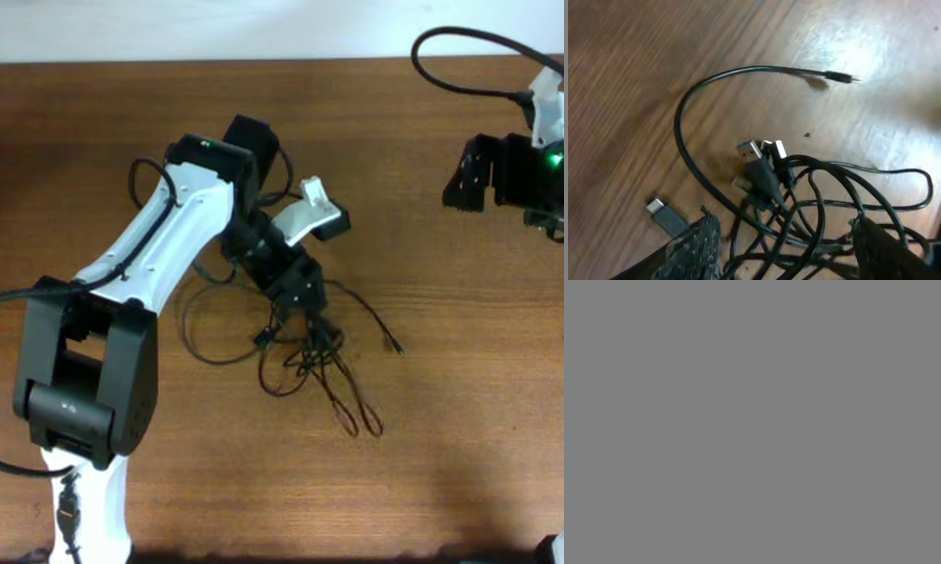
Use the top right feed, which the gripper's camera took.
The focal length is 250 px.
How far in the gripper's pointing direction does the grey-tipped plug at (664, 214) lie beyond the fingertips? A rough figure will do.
Approximately 5cm
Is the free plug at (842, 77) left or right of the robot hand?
Right
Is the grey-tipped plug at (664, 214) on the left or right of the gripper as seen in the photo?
Left
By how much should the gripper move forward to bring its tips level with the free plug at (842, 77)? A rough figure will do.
Approximately 15cm
